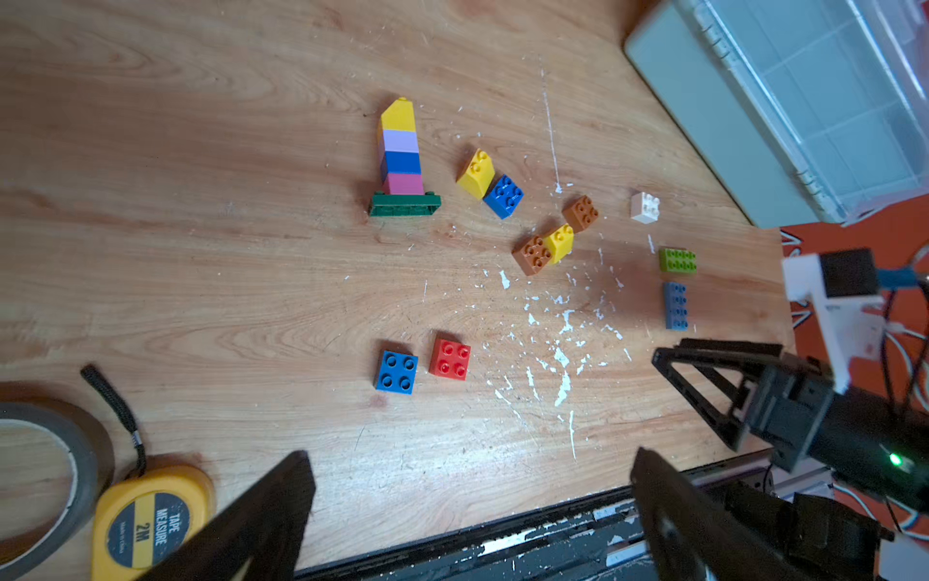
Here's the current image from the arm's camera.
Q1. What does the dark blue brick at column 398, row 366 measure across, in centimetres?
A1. Maybe 3.1 cm.

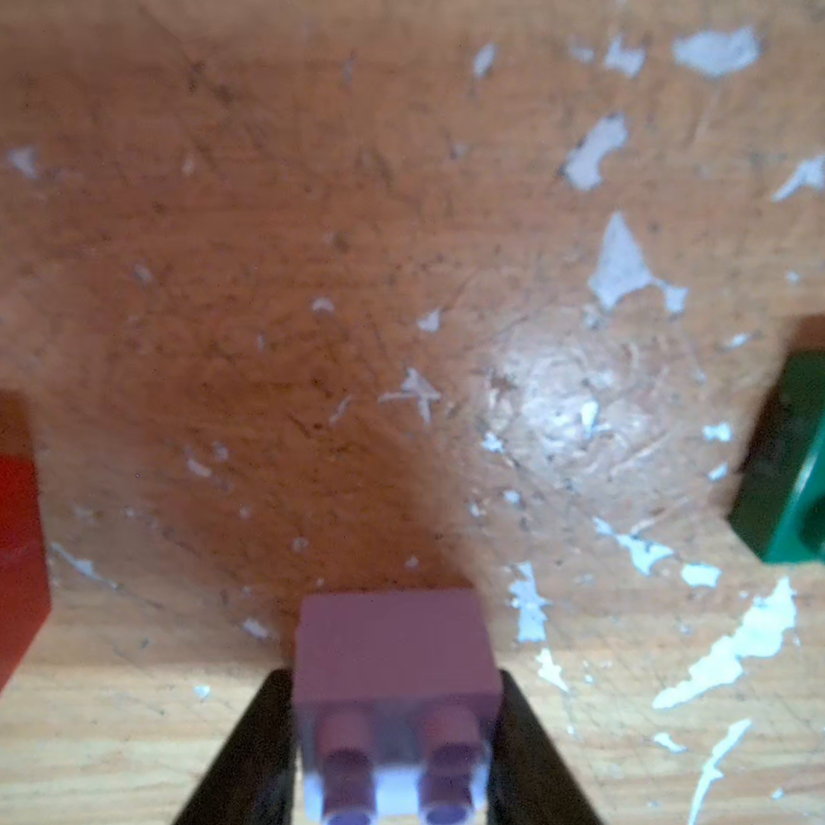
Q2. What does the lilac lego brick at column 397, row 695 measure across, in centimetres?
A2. Maybe 3.0 cm.

